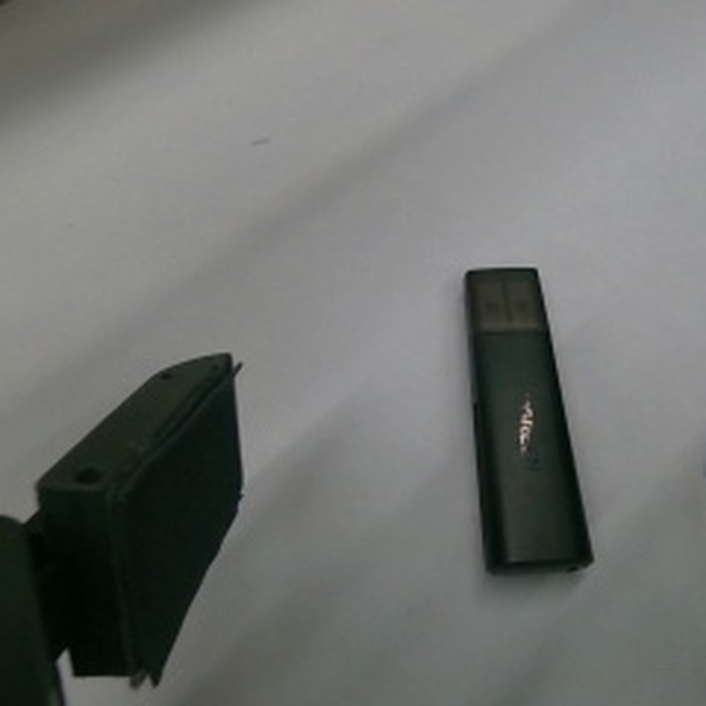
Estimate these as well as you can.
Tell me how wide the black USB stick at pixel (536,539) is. About 0.7 inches, judging by the image.
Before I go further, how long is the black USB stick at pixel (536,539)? I make the black USB stick at pixel (536,539) about 2.4 inches.
